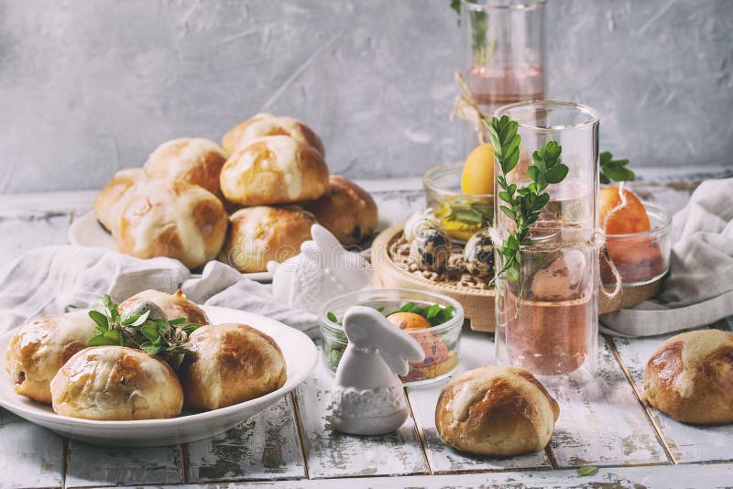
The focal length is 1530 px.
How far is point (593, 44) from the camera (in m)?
1.546
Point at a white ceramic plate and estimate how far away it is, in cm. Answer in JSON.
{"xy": [103, 239], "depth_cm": 125.5}
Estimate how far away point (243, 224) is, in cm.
120.8
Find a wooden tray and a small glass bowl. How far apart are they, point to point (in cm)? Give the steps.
Wooden tray: pixel (474, 295), depth: about 107.7 cm
Small glass bowl: pixel (391, 301), depth: about 107.1 cm
Offset in the image plane: about 5.8 cm
Depth offset = 107.7 - 107.1 = 0.6 cm
Straight-line distance = sqrt(offset in the image plane^2 + depth offset^2) = sqrt(5.8^2 + 0.6^2) = 5.8 cm
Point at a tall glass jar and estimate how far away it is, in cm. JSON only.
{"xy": [554, 249], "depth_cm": 98.5}
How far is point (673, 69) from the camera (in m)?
1.564
